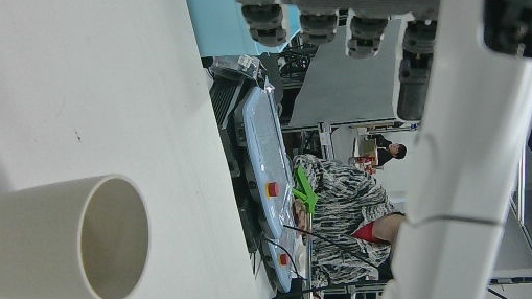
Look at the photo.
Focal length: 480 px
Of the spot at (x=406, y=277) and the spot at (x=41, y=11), the spot at (x=406, y=277) is higher.
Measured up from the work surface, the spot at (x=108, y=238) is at 8.0 cm.
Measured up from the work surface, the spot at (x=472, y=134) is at 29.8 cm.
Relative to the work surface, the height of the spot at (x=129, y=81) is 0.0 cm.
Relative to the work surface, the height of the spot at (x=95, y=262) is 7.2 cm.
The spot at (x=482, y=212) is 29.9 cm above the work surface.
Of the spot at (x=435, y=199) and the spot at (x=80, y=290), the spot at (x=80, y=290) is lower.
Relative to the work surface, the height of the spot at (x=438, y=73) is 29.3 cm.
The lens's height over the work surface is 28.5 cm.
